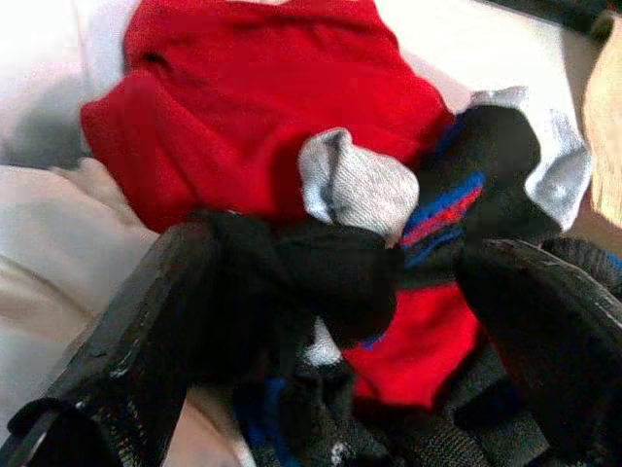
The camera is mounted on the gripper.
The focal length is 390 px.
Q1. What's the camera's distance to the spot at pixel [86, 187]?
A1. 0.139 m.

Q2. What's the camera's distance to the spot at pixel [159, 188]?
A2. 0.136 m.

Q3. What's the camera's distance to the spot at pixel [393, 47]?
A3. 0.191 m.

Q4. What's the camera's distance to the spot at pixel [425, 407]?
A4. 0.127 m.

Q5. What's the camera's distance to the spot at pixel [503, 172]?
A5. 0.137 m.

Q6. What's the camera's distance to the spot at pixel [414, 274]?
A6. 0.117 m.

